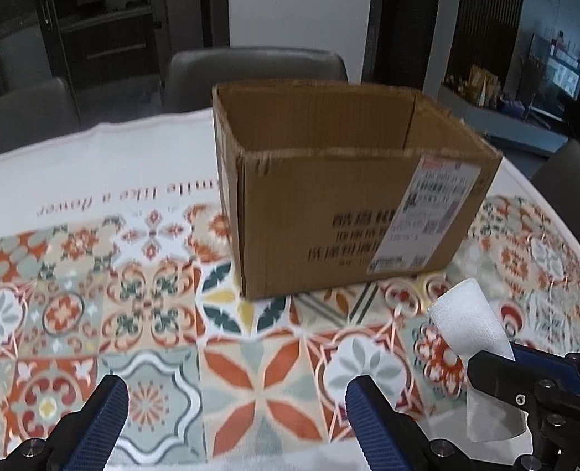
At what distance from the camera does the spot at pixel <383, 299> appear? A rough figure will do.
0.32 m.

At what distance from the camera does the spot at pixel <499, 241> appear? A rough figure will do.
0.41 m.

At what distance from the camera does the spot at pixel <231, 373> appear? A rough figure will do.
0.25 m.

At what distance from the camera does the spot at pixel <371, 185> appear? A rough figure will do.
0.24 m.

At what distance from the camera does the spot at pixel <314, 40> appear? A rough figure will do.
1.28 m.

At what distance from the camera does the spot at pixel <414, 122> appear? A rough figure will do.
0.37 m.

